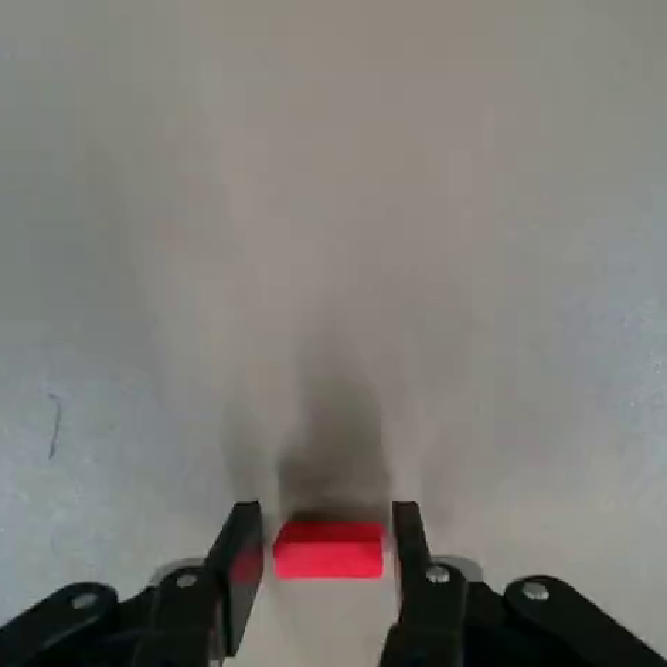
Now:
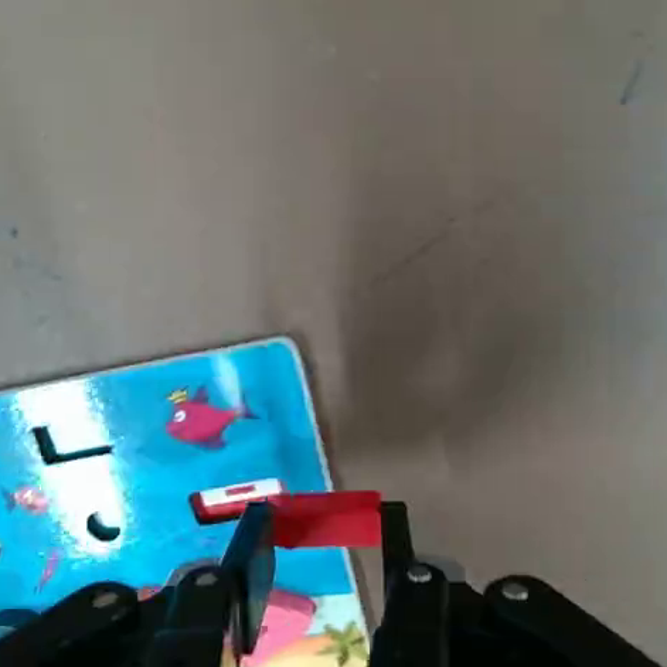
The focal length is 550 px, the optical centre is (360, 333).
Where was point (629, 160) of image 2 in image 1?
[63, 500]
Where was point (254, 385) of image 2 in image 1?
out of view
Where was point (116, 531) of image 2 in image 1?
out of view
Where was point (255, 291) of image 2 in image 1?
out of view
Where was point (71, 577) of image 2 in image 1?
out of view
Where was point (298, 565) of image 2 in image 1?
out of view
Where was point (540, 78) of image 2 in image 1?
out of view
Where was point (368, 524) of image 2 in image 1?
moved
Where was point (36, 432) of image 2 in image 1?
out of view
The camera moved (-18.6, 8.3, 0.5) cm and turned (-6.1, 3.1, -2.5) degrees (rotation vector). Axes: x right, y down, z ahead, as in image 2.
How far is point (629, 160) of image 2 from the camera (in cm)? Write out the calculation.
Match in image 1: (63, 500)
Lens distortion: small
Without the rotation = (63, 500) rotated by (6.1, -3.1, 2.5) degrees = (26, 428)
Disparity in x = 26 - 629 = -603 px
Pixels from centre = 26 - 360 = -334 px
Depth = (focal length · move right - pixels from centre · move ahead) / disparity = (550 · (-18.6) - (-334) · 0.5) / (-603) = (-10230 - (-167)) / (-603) = -10063 / (-603) = 16.7 cm
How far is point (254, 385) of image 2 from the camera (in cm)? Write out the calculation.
Match in image 1: out of view, so can't triangulate
Estimated depth ≈ 17.8 cm
